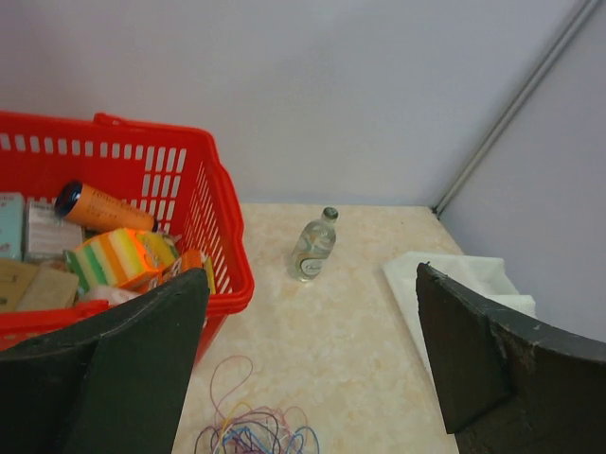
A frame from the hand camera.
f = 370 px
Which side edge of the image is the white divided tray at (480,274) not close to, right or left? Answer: Left
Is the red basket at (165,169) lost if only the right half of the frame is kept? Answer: Yes
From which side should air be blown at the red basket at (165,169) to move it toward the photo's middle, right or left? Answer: Left
